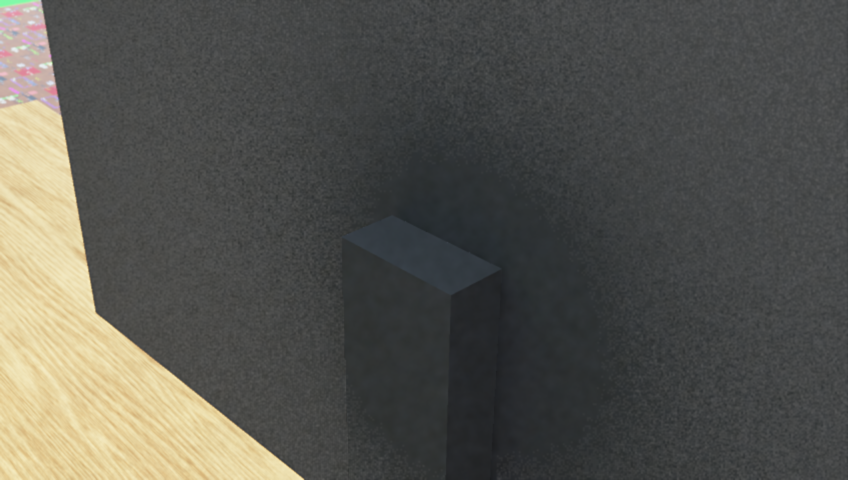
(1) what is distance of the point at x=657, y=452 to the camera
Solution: approximately 0.315 m
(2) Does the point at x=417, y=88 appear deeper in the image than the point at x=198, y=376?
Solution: no
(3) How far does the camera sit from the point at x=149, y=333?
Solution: approximately 0.579 m
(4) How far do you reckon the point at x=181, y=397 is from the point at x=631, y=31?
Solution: approximately 0.540 m
